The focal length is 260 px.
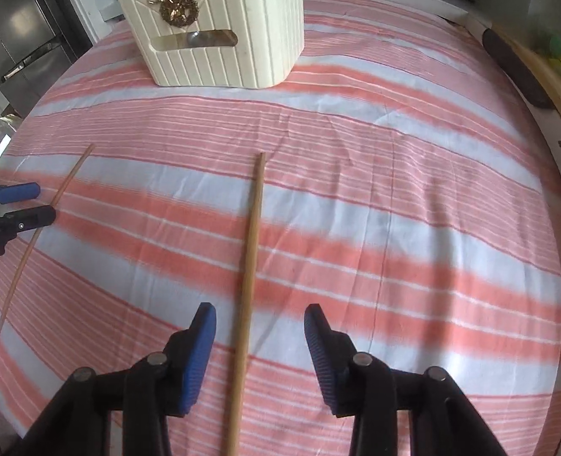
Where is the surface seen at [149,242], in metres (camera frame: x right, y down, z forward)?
(-0.089, 0.009, 0.160)

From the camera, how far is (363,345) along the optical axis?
0.429 ft

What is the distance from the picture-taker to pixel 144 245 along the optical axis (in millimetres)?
159

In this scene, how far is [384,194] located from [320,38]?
0.802ft

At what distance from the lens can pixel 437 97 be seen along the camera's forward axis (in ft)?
0.705

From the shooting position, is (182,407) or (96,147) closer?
(182,407)

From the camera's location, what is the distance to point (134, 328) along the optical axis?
136 millimetres

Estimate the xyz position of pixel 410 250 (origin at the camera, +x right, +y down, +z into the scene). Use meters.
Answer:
(0.083, 0.013, 0.151)

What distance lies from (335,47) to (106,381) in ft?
1.169

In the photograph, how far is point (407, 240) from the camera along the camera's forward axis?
0.506 ft

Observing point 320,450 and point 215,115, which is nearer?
point 320,450

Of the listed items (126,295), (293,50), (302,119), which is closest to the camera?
(126,295)

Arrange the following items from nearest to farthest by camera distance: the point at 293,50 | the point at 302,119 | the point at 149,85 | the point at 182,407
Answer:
1. the point at 182,407
2. the point at 302,119
3. the point at 293,50
4. the point at 149,85

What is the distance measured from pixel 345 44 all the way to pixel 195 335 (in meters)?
0.338

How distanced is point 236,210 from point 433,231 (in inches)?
5.30

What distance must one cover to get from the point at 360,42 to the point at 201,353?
1.195ft

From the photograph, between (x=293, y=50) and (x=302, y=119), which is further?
(x=293, y=50)

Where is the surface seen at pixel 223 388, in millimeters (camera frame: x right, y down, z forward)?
(-30, 89, 121)

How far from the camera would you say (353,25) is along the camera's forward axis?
0.956 ft

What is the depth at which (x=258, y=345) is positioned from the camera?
0.133m

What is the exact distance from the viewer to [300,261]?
15.3cm

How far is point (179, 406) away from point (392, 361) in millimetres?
118

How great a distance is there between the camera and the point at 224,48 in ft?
0.600
